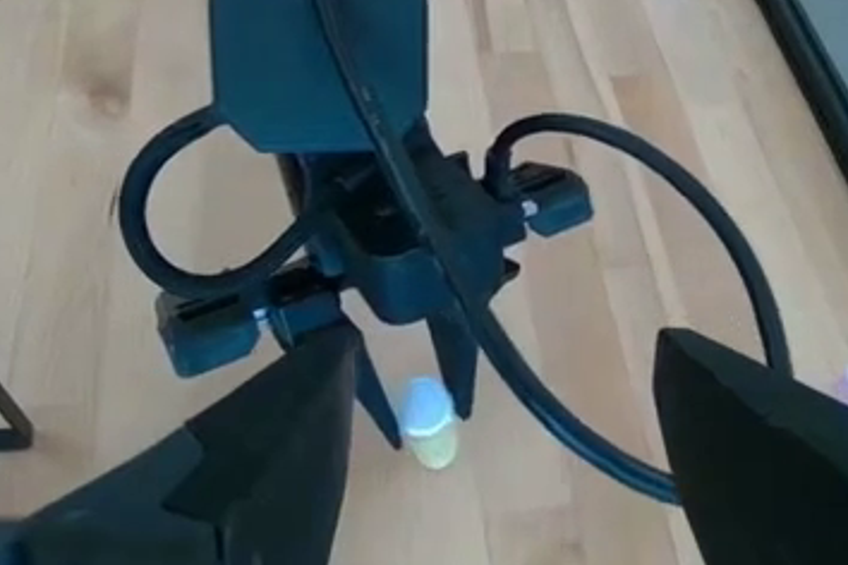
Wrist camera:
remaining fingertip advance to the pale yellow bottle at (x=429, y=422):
193 millimeters
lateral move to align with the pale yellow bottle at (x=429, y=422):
left 8 millimeters
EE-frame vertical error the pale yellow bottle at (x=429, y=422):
down 141 millimeters
